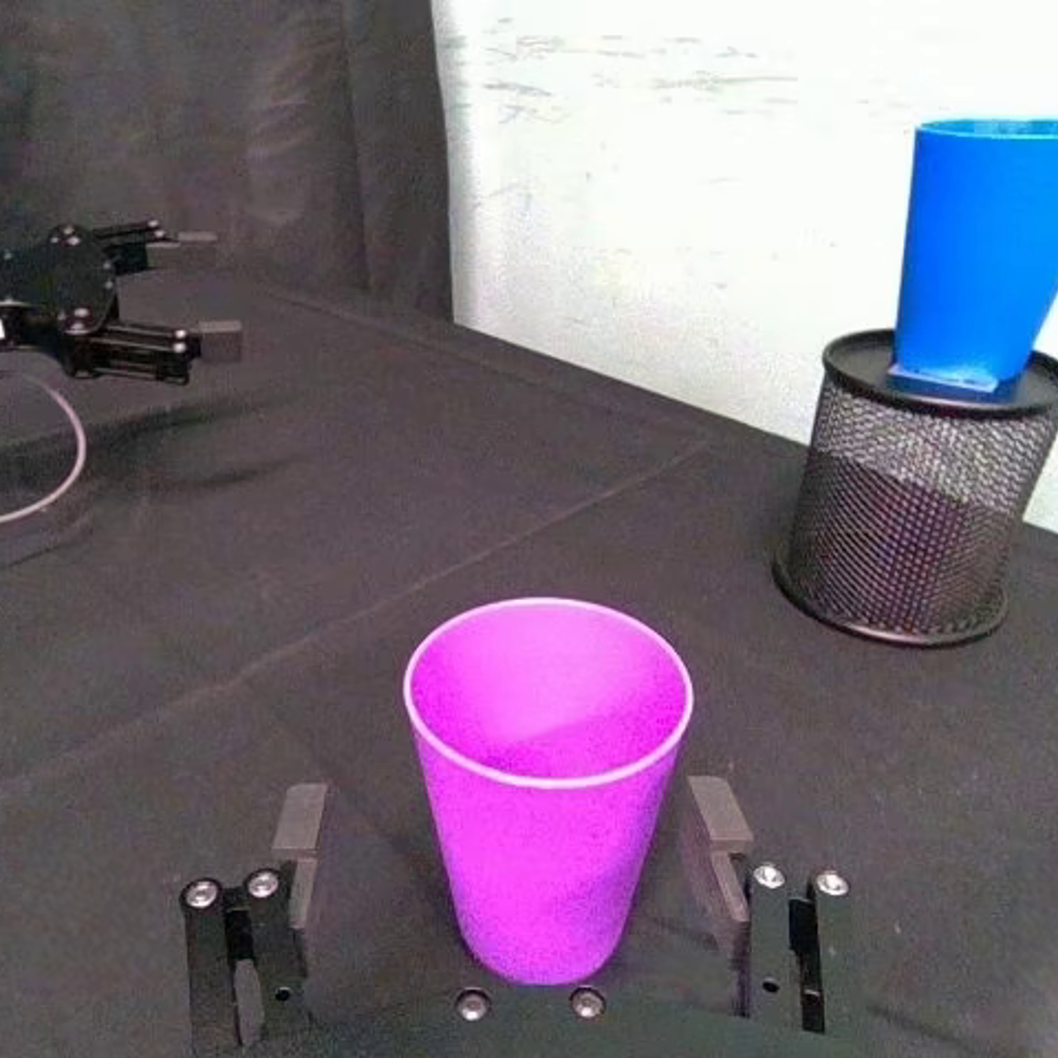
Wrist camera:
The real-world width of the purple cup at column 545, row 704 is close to 5 centimetres.
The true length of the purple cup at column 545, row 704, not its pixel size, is 9 centimetres.
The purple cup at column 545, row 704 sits 23 centimetres from the camera.
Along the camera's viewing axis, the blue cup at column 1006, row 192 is 27 centimetres out.
